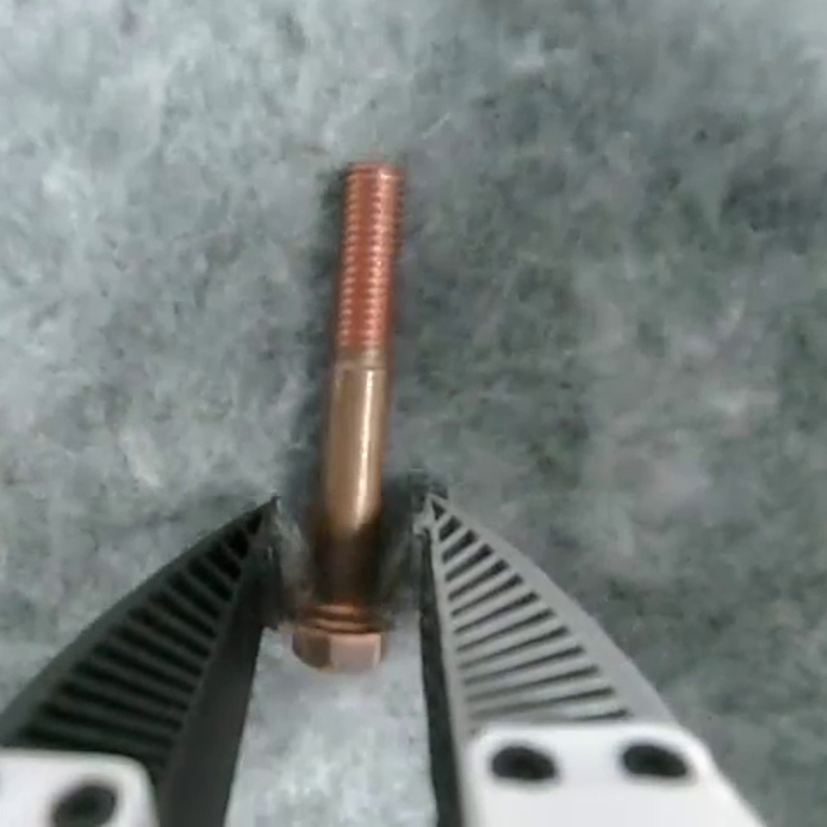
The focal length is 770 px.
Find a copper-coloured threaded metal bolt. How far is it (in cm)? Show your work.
Location: (360, 381)
Opposite edges: (334, 670), (390, 164)
Apparent size = √((390 − 334)² + (670 − 164)²) = 509 px
Physical size ≈ 7.3 cm
Depth = focal length × physical size / apparent size = 770 × 7.3 / 509 = 11.0 cm
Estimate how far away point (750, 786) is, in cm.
12.5
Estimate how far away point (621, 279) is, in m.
0.114
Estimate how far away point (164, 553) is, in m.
0.129
